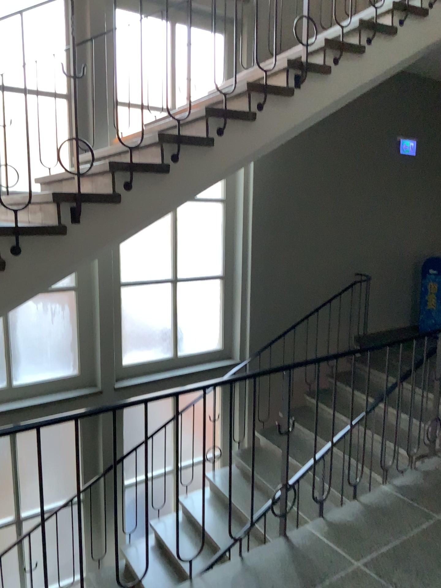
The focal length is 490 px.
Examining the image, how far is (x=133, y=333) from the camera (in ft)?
16.4

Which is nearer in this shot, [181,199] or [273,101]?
[181,199]

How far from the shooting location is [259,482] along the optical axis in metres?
4.75

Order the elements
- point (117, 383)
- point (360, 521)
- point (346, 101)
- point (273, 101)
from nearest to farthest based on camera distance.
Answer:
point (360, 521) → point (273, 101) → point (346, 101) → point (117, 383)

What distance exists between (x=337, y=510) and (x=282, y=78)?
260 centimetres

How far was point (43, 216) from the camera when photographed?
96.0 inches

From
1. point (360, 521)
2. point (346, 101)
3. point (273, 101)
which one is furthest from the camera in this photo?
point (346, 101)

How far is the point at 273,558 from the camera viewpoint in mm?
2445

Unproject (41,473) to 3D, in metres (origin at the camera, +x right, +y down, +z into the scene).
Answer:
(-1.55, 1.62, 4.27)

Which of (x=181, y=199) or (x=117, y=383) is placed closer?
(x=181, y=199)

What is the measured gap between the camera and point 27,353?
4.36m

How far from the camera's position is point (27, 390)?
171 inches

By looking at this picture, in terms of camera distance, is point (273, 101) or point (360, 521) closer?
point (360, 521)

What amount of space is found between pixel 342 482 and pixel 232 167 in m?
2.71

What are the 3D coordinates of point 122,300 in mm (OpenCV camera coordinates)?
(-967, 132, 4836)

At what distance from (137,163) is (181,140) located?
11.1 inches

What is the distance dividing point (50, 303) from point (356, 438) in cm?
294

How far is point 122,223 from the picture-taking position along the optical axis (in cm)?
267

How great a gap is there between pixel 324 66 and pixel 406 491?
9.00 ft

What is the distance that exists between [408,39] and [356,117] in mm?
638

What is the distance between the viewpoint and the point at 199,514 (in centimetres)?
468

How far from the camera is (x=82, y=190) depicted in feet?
9.27

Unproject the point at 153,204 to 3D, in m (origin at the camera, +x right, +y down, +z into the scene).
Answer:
(-0.37, -0.47, 2.74)
